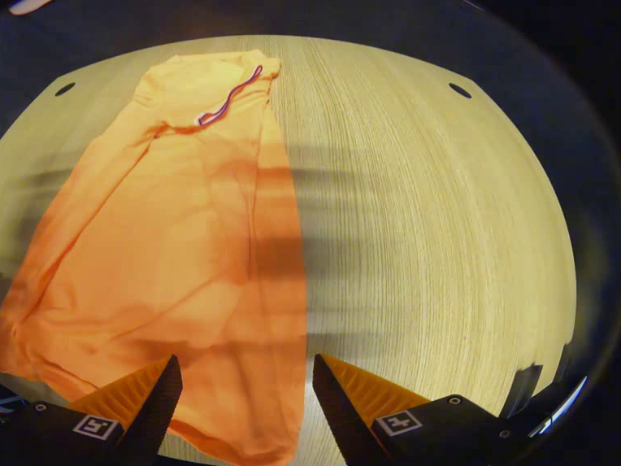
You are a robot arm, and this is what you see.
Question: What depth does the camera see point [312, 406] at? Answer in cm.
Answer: 14.9cm, roughly.

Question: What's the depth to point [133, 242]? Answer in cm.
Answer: Roughly 16.4cm.

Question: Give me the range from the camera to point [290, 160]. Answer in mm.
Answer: Estimated at 233mm.

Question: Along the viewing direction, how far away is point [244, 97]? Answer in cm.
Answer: 24.6cm or so.

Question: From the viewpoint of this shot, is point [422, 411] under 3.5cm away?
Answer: No

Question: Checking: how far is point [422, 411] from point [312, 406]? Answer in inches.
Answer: Somewhere around 4.3in.

